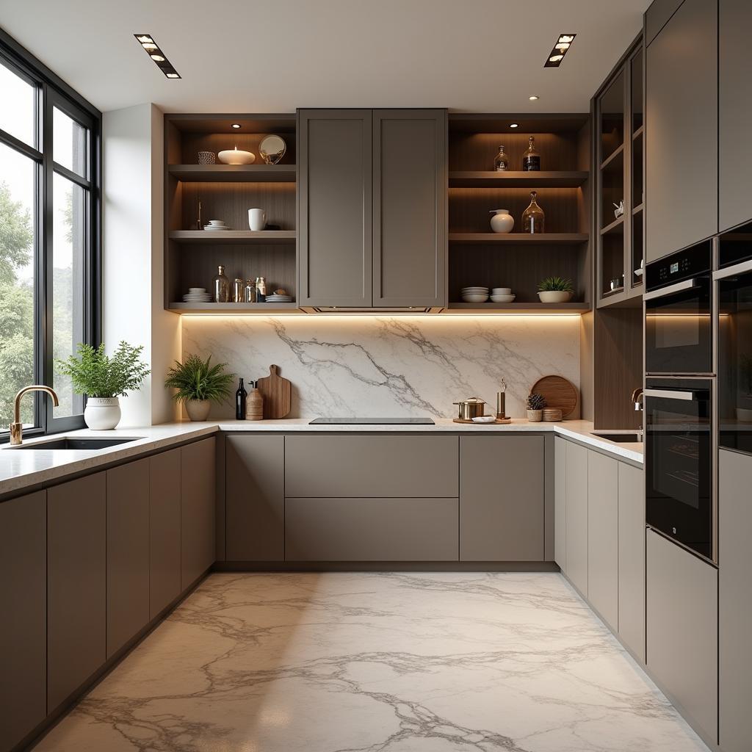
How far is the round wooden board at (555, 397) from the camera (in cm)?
445.7
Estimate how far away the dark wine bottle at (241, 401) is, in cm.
439.5
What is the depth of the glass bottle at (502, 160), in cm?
424.2
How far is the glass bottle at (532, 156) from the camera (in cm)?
419.9
